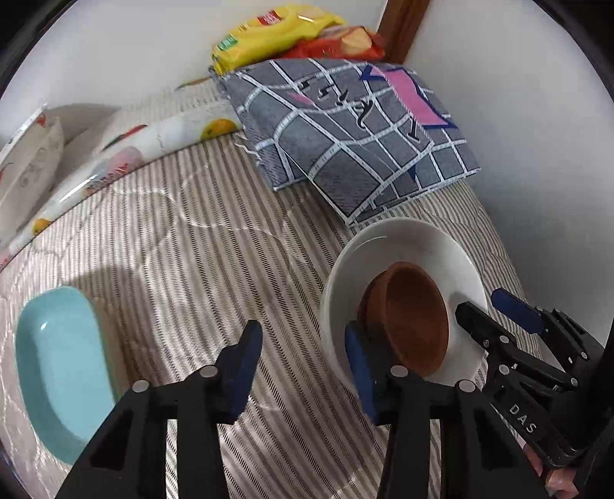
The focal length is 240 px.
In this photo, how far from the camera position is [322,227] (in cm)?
19.3

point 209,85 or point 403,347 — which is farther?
point 209,85

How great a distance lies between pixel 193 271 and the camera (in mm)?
166

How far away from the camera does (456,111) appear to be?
0.972ft

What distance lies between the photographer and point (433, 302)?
5.51 inches

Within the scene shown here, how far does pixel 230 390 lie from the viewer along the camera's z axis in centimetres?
7.0

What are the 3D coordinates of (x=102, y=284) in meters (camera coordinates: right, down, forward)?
(-0.173, 0.015, 0.148)

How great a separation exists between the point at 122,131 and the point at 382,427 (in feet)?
1.421

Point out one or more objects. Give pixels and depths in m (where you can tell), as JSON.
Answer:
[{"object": "white bowl", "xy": [406, 250], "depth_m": 0.149}, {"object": "fruit-print roll", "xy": [127, 157], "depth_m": 0.166}, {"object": "small brown bowl", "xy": [415, 318], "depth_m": 0.135}, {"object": "light blue plate", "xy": [57, 361]}, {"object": "folded grey checked cloth", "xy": [345, 127], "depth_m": 0.181}]

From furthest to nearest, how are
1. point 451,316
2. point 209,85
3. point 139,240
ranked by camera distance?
point 209,85
point 139,240
point 451,316

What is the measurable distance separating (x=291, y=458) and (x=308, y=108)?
27.1cm

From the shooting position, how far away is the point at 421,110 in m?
0.212

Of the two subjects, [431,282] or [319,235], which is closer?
[431,282]

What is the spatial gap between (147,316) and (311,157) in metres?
0.168

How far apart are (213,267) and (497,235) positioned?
1.116 feet

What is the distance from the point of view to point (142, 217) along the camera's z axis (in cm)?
17.3

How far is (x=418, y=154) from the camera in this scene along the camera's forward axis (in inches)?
8.20

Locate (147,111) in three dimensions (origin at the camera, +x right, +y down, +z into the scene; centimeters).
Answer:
(-21.7, -21.7, 22.1)
